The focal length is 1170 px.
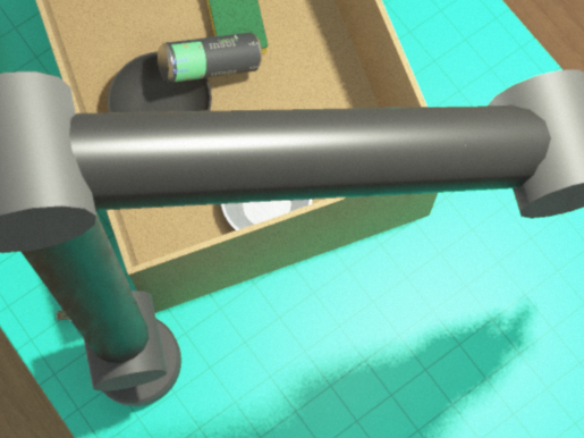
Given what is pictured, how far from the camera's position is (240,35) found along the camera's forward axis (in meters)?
1.581

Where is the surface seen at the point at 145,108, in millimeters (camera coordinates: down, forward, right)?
(-154, 1633, -204)

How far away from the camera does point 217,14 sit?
1.635m

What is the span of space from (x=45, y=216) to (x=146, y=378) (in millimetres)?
654

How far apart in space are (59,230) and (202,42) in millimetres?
788

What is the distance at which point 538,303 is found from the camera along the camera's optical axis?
1560 mm

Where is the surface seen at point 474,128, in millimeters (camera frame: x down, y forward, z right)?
(-71, 917, 143)

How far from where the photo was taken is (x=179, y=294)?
1510 mm

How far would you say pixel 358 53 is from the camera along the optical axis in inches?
65.01

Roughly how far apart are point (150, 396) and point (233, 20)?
53.2cm

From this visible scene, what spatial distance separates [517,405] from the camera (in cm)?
152.1

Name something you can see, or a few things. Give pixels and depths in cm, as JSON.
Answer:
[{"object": "can", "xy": [209, 57], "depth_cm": 155.1}]

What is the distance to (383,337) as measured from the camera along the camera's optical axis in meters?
1.546

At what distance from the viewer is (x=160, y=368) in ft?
4.490

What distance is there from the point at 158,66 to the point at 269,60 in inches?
6.18
